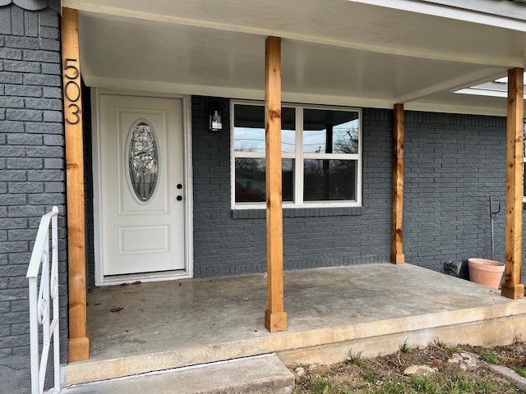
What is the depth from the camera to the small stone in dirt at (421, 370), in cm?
269.3
